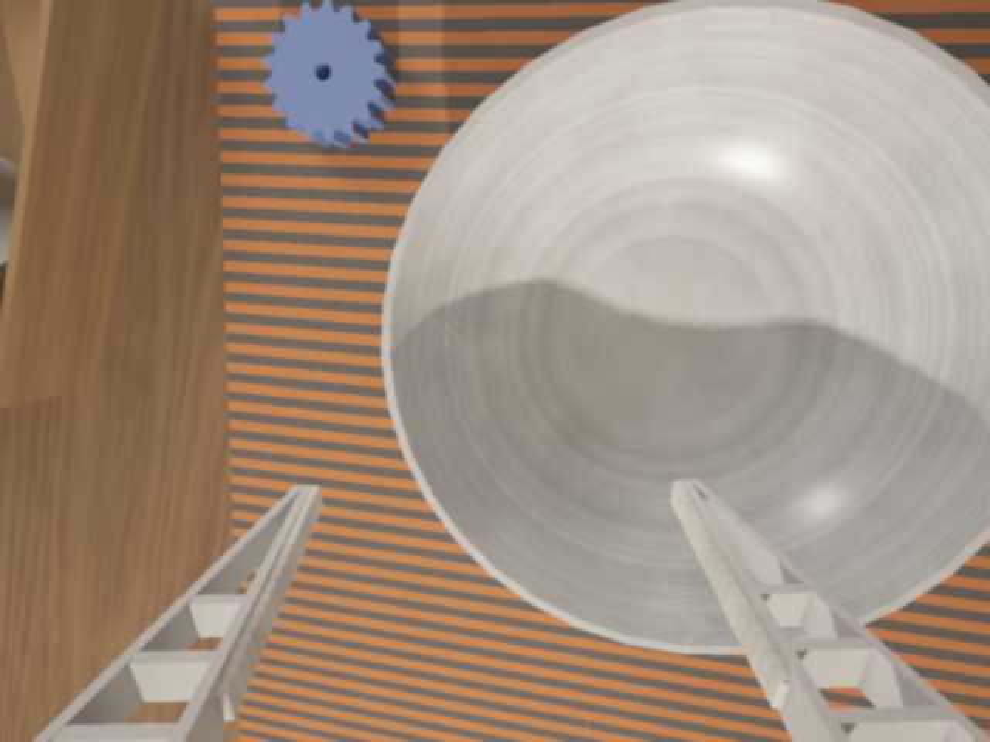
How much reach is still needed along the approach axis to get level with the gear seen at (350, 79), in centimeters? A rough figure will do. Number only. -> 15
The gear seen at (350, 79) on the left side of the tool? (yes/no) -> yes
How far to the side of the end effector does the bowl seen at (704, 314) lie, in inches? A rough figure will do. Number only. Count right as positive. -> 3
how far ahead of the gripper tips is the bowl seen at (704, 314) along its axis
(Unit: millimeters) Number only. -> 116
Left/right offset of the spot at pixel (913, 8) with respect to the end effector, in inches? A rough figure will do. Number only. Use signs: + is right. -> 6
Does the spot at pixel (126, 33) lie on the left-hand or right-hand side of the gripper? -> left
